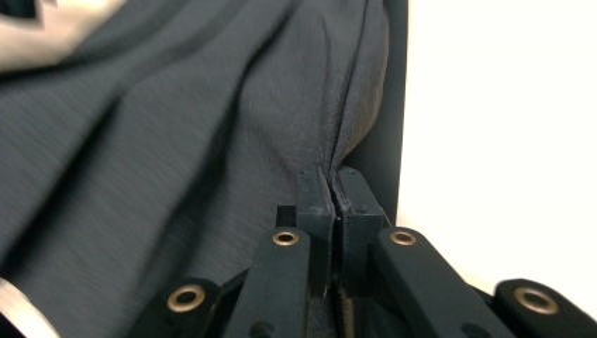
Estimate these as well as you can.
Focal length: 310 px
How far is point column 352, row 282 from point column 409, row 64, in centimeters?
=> about 15.1 cm
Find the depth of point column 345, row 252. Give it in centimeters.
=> about 8.0 cm
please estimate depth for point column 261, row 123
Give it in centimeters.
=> about 16.9 cm
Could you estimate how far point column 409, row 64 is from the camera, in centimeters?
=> about 18.6 cm
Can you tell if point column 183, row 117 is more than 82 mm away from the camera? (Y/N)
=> Y
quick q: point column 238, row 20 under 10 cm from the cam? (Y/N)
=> N
